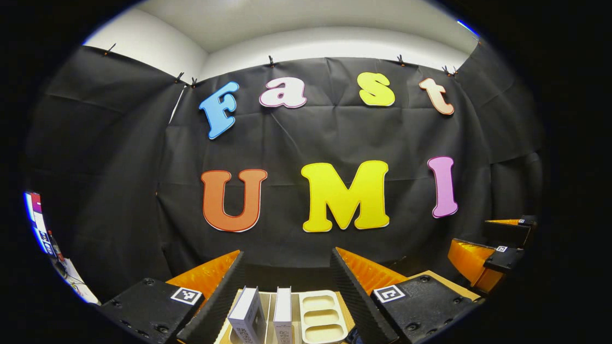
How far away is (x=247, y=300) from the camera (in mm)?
256

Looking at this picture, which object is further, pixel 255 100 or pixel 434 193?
pixel 255 100

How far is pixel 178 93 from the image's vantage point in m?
0.803

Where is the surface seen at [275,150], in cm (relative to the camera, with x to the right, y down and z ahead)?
(-12.1, -9.7, 68.9)

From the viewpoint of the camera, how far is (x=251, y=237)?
59.6 centimetres

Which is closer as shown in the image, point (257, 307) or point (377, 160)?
point (257, 307)

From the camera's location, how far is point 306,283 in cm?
55.9

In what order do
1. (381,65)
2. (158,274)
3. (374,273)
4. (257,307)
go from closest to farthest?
(374,273)
(257,307)
(158,274)
(381,65)

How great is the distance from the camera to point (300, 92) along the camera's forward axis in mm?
746

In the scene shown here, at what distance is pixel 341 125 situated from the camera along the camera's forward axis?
676 millimetres

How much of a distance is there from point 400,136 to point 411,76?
459 mm

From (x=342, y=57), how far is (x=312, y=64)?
213 mm

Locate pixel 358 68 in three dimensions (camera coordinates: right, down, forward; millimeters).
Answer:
(288, -612, 731)

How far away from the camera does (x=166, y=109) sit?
2.370 ft

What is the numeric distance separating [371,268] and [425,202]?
677mm

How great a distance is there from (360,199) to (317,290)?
459 millimetres

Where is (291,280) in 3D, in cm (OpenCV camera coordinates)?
(-4.5, 48.2, 56.0)

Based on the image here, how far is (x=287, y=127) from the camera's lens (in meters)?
0.705

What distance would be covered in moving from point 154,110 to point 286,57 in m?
0.895

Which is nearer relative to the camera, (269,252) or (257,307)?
(257,307)

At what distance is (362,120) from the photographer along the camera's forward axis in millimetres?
670

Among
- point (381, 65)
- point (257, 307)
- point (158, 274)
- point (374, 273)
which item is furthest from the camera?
point (381, 65)

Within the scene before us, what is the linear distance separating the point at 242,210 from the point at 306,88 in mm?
689
